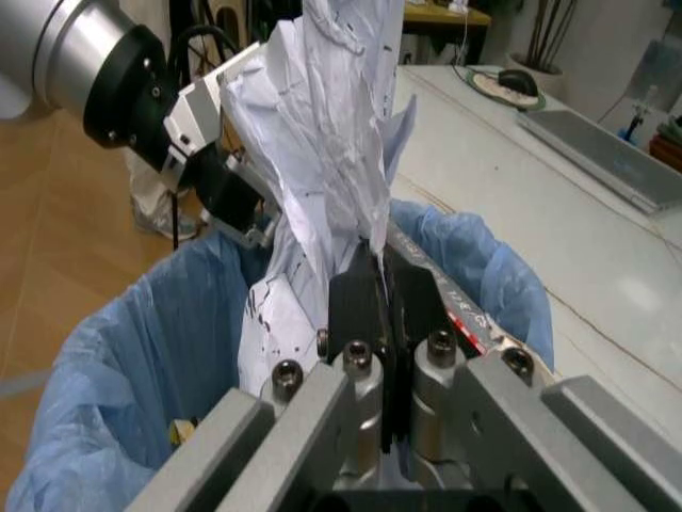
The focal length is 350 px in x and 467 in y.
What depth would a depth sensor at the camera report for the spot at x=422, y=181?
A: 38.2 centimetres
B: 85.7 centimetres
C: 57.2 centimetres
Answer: C
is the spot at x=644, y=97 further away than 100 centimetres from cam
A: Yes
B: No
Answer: A
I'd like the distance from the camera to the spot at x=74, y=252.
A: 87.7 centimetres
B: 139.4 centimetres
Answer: B
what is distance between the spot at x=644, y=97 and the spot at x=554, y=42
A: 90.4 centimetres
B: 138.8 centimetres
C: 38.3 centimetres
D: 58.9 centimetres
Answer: A
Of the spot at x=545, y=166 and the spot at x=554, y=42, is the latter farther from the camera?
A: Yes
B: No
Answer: A
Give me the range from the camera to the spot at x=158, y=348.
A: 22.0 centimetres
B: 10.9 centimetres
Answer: A
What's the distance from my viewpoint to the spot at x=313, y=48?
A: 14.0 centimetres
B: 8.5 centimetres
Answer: A
